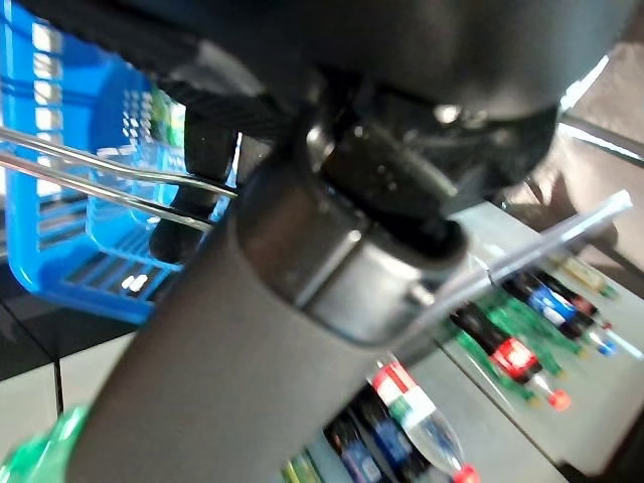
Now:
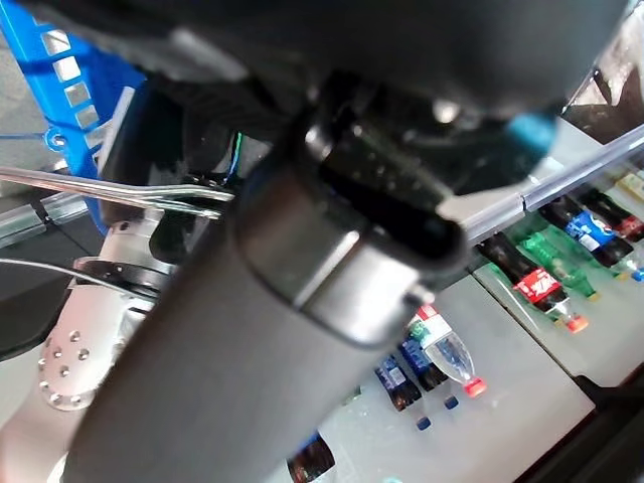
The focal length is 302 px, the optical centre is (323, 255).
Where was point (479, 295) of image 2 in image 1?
[451, 371]
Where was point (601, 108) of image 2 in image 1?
[535, 206]
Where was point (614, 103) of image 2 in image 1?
[546, 203]
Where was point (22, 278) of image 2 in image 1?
out of view
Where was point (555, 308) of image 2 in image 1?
[534, 380]
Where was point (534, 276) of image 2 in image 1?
[509, 345]
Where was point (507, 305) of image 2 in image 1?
[480, 382]
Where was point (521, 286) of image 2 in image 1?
[497, 357]
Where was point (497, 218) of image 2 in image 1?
[468, 288]
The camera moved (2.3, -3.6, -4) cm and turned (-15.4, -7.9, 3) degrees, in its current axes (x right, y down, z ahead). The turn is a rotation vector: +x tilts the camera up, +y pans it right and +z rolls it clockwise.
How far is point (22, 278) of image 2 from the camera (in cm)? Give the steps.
Same point in image 1: out of view, so can't triangulate
Estimated depth: about 56.0 cm
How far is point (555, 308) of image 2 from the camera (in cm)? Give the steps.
Same point in image 1: (534, 380)
Lens distortion: small
With the camera's turn undone = (534, 380) rotated by (15.4, 7.9, -3) degrees = (589, 289)
Disparity in x = 589 - 555 = 34 px
Pixels from centre = 589 - 323 = 266 px
Depth = (focal length * move right - pixels from centre * move ahead) / disparity = (302 * 2.3 - 266 * (-4)) / 34 = (694.6 - (-1064)) / 34 = 1758.6 / 34 = 51.7 cm
